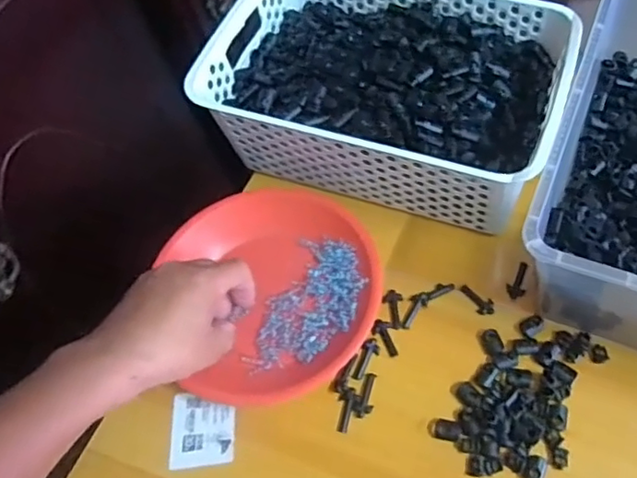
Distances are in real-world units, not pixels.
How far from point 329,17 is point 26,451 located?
1.453 ft

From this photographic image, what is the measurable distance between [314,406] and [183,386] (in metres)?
0.11

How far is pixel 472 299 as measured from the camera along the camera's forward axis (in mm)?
499

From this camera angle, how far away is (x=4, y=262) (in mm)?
568

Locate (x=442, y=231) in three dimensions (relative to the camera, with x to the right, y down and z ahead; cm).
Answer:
(11.7, -0.7, 53.7)

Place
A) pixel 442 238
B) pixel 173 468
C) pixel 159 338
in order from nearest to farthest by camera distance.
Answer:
pixel 159 338 < pixel 173 468 < pixel 442 238

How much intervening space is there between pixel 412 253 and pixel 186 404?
0.747 ft

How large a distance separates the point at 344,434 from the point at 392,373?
0.06m

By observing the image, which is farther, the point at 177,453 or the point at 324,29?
the point at 324,29

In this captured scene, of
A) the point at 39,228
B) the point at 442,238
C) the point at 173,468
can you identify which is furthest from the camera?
the point at 39,228

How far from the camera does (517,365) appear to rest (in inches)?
18.19

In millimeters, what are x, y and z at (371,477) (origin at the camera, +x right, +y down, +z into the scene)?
(42, 182, 446)

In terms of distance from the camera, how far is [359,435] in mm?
461

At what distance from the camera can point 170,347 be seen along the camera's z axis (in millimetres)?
426

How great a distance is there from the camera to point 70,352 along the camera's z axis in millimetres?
411

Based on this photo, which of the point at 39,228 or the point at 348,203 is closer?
the point at 348,203

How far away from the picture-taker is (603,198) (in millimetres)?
497

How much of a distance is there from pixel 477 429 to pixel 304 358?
0.497 ft

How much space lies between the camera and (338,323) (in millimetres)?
497

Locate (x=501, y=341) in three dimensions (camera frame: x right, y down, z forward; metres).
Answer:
(0.155, 0.087, 0.476)

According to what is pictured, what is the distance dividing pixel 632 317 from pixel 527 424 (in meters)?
0.13

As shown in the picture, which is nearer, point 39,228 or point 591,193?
point 591,193

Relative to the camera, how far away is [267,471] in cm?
46.1
